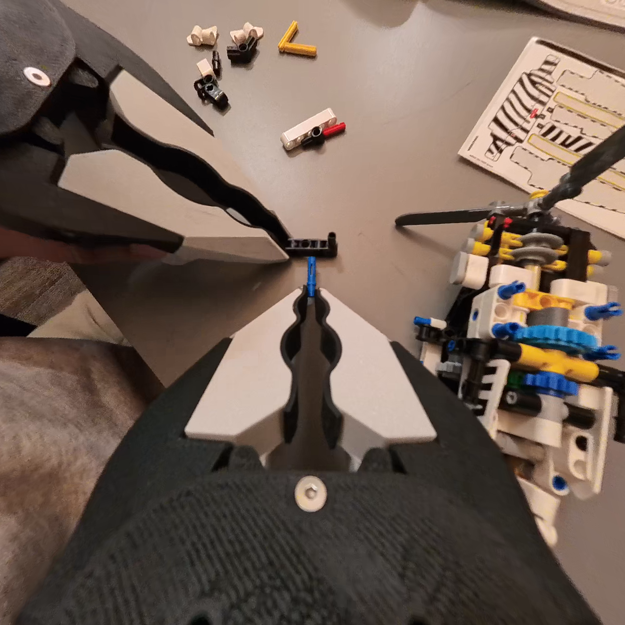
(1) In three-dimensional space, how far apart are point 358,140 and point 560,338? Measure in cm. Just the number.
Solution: 16.2
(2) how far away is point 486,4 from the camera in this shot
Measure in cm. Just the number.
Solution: 18.4
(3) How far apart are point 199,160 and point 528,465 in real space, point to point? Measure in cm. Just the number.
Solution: 19.6
